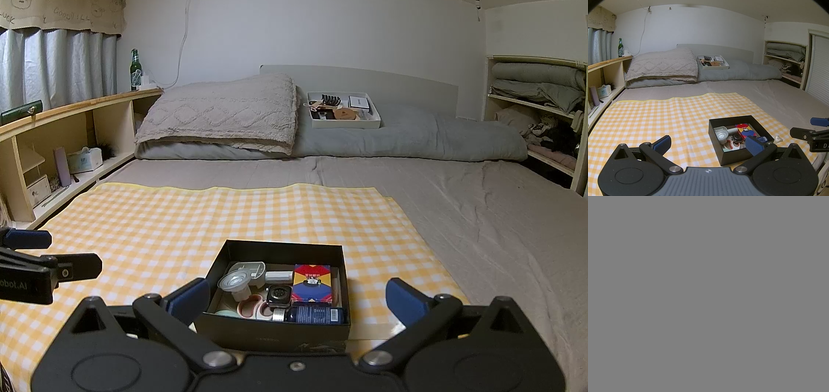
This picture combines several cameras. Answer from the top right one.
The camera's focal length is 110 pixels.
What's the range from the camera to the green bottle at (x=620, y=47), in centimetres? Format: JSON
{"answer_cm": 87}
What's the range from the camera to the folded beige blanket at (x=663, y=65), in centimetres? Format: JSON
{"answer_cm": 92}
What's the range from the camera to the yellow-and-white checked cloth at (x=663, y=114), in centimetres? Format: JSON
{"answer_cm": 58}
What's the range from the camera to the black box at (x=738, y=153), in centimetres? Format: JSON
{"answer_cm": 31}
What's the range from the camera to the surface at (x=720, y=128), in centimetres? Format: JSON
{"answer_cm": 47}
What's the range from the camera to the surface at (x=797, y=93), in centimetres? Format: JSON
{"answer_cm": 96}
